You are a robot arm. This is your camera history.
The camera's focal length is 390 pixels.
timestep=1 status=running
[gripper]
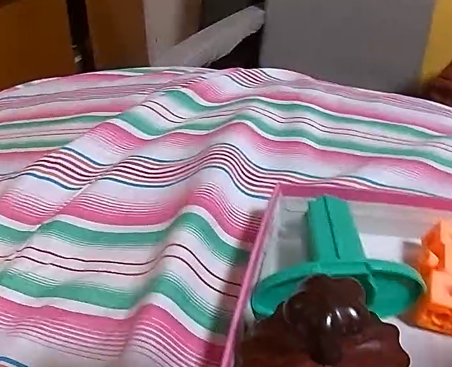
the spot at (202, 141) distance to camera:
0.309m.
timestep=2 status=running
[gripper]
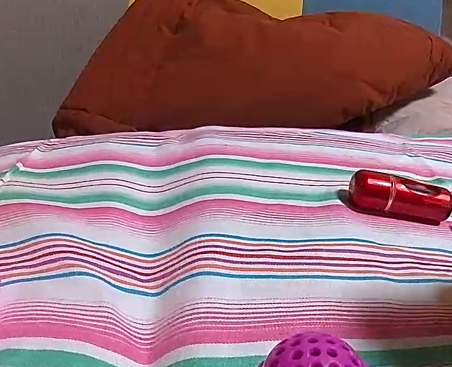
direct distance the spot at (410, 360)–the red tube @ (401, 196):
0.123m.
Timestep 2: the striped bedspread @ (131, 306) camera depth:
0.169m.
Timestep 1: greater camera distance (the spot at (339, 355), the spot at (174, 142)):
The spot at (174, 142).
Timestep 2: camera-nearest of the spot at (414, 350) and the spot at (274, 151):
The spot at (414, 350).
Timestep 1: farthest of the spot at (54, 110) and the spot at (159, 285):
The spot at (54, 110).
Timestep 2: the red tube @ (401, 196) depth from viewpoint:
0.230m.
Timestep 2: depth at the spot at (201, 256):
0.191m.
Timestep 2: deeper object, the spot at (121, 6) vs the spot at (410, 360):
The spot at (121, 6).
